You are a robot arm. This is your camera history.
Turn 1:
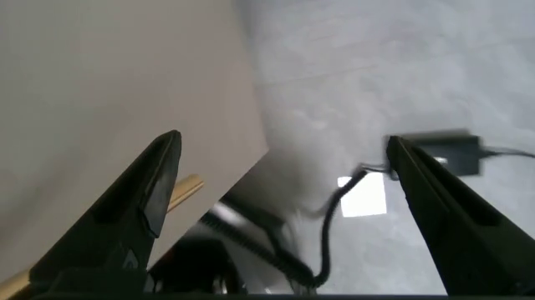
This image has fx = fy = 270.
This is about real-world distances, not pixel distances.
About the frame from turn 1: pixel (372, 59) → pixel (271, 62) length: 232 mm
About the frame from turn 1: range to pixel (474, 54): 584 mm
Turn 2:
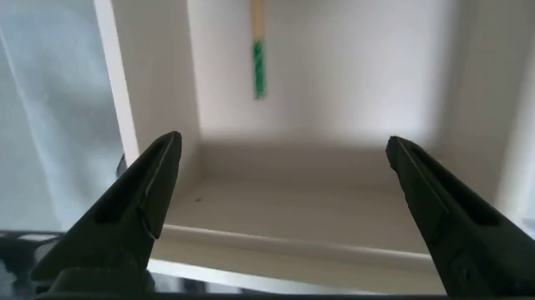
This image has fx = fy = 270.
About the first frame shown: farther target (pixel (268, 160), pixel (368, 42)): Pixel (268, 160)
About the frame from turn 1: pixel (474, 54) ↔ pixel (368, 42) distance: 223 mm
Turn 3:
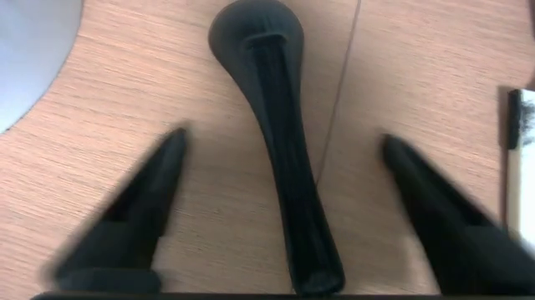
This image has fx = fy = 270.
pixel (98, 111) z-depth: 149 mm
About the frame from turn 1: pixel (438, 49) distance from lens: 595 mm
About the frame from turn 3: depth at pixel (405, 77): 147 mm
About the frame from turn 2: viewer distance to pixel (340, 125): 363 mm
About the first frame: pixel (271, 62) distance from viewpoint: 666 mm
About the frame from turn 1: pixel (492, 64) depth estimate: 582 mm
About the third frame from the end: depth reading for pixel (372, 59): 621 mm
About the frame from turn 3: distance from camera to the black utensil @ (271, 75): 138 mm
